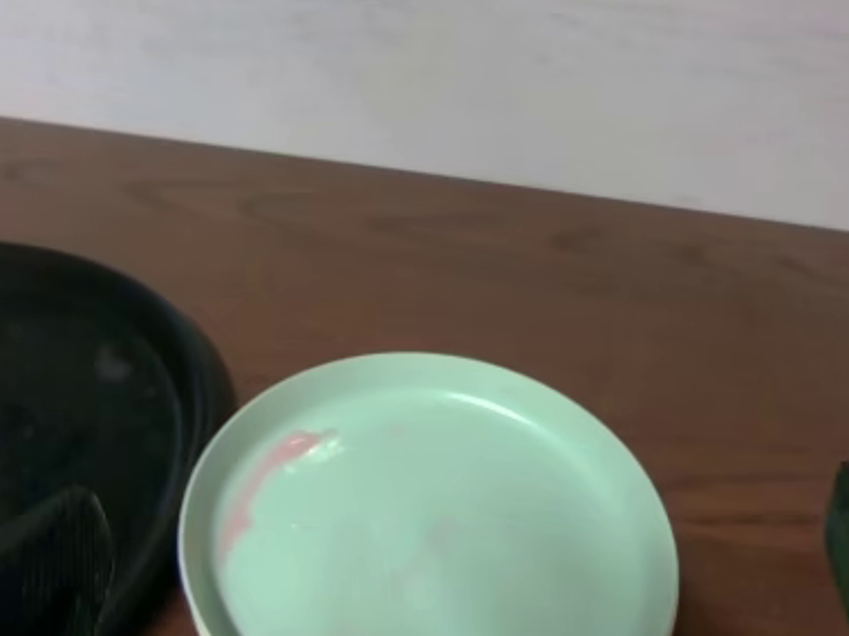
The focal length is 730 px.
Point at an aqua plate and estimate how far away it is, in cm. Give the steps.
Position in the image: (424, 529)
Edge pixels: (182, 515), (666, 515)
Size in the image = 666 − 182 = 484 px
True size ≈ 18.7 cm
Distance = focal length × true size / size in the image = 730 × 18.7 / 484 = 28.2 cm
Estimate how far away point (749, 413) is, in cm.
38.9
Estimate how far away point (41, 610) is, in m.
0.08
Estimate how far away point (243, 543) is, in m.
0.28
